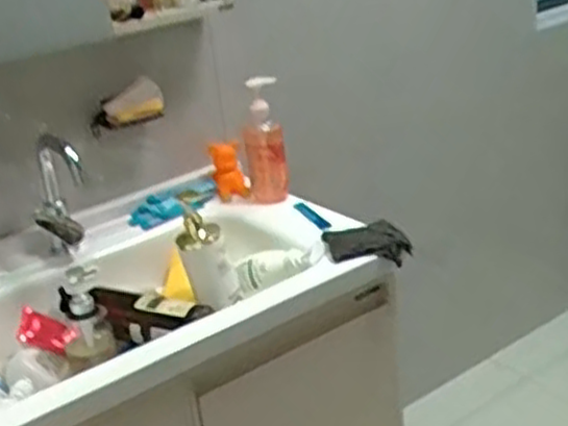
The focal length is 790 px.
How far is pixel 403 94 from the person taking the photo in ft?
7.498

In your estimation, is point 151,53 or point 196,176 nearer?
point 151,53

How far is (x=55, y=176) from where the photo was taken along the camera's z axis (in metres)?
1.433

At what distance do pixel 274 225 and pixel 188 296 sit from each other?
0.814 feet

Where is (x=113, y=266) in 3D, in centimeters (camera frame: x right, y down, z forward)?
(-30.6, 9.5, 141.8)

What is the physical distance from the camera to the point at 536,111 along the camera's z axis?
7.926 ft

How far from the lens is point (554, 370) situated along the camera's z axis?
2.230m

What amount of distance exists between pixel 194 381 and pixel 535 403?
4.404ft

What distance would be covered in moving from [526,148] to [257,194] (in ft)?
4.176

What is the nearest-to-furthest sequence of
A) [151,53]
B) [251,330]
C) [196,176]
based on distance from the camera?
[251,330]
[151,53]
[196,176]

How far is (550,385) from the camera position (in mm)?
2181

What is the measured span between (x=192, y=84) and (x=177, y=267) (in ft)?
1.346

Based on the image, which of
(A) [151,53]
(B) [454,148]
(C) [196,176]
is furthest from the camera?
(B) [454,148]

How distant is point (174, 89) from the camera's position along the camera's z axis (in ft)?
5.072

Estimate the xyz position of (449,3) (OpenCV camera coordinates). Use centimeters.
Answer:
(45.3, -57.2, 218.2)

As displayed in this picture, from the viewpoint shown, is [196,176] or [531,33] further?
[531,33]

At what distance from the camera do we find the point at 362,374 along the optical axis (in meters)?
1.293

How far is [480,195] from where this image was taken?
2.524 metres

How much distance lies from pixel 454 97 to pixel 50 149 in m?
1.367

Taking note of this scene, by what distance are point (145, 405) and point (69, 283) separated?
29.5cm

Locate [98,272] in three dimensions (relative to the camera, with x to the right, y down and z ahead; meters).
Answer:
(-0.331, 0.106, 1.410)

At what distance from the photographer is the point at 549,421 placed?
2.087 m

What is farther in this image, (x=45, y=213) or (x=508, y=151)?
(x=508, y=151)
